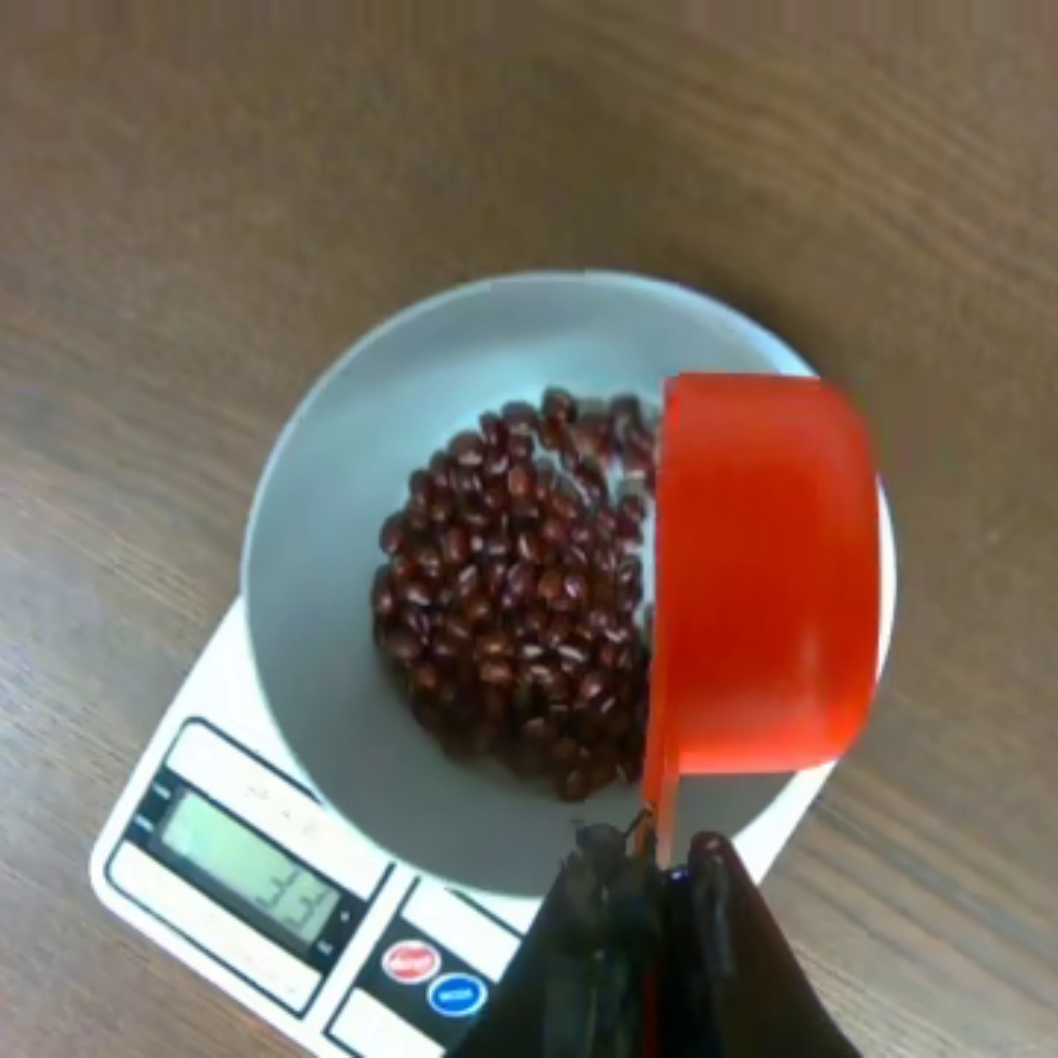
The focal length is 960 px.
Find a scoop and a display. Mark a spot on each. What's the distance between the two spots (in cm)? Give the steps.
Scoop: pixel (768, 548), depth ≈ 10.0 cm
Display: pixel (251, 868), depth ≈ 25.1 cm
Gap across the image ≈ 15.0 cm
Depth gap = 25.1 - 10.0 = 15.1 cm
Total distance = √(gap across the image² + depth gap²) = √(15.0² + 15.1²) = 21.3 cm
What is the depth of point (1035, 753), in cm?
25.9
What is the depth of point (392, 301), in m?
0.28
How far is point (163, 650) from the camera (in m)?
0.28
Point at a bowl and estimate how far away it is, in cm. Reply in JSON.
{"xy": [592, 333], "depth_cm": 20.4}
